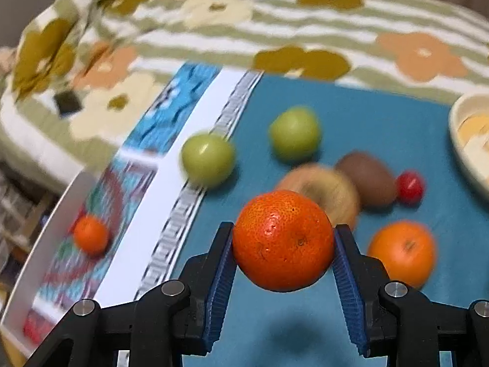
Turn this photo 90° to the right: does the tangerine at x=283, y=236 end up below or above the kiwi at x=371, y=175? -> above
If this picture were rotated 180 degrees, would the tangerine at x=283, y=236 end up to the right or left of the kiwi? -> right
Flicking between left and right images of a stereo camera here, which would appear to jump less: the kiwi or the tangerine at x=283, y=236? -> the kiwi
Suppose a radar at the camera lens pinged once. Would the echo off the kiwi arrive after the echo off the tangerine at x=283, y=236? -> yes
